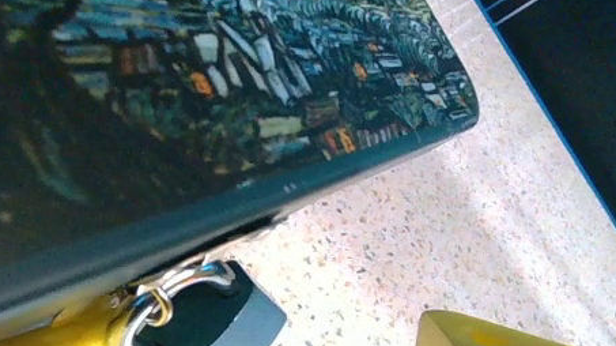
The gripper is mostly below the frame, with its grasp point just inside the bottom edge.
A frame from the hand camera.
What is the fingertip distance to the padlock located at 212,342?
approximately 0.014 m
